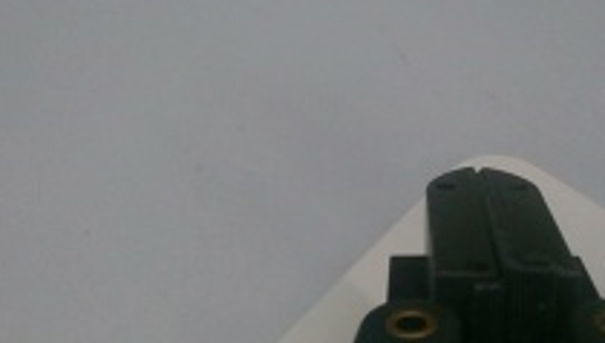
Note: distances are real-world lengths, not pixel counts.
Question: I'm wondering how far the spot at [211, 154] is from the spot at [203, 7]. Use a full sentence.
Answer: The distance separating the spot at [203, 7] and the spot at [211, 154] is roughly 70 millimeters.

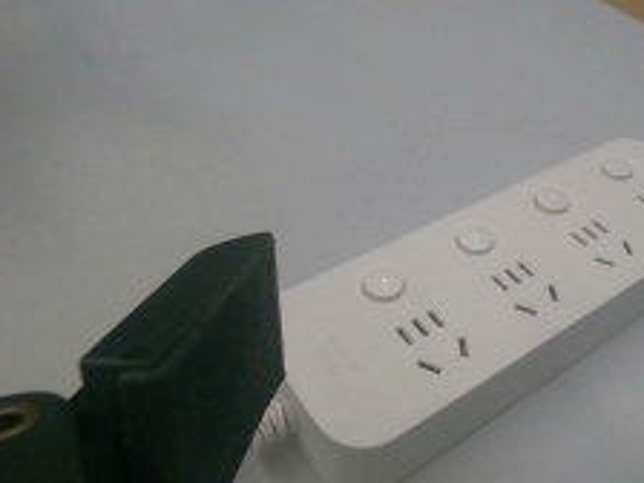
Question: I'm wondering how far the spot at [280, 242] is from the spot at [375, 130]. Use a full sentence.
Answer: The distance separating the spot at [375, 130] and the spot at [280, 242] is roughly 97 millimeters.

